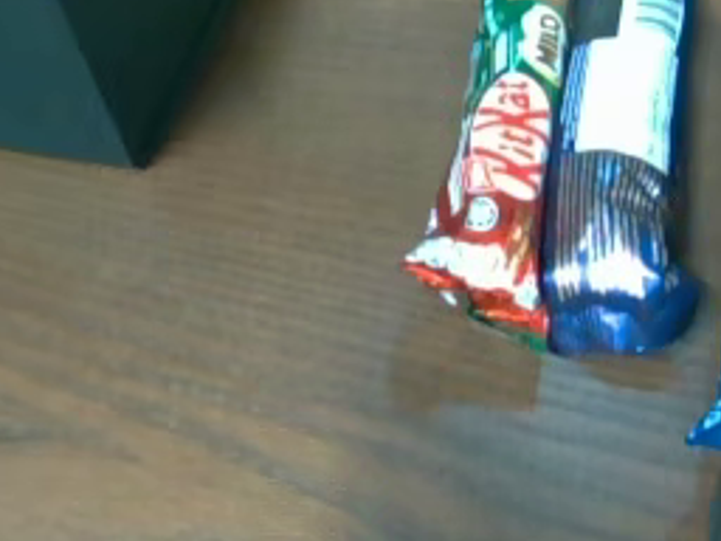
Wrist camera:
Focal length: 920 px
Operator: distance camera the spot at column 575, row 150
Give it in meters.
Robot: 0.239 meters
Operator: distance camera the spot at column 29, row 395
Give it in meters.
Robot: 0.242 meters
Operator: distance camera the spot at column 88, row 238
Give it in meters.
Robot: 0.270 meters
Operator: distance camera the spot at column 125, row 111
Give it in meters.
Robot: 0.268 meters
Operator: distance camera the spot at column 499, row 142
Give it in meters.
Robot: 0.239 meters
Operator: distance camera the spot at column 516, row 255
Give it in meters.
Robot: 0.226 meters
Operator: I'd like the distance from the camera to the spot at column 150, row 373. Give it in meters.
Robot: 0.243 meters
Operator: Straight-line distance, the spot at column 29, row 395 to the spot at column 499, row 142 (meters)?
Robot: 0.142 meters
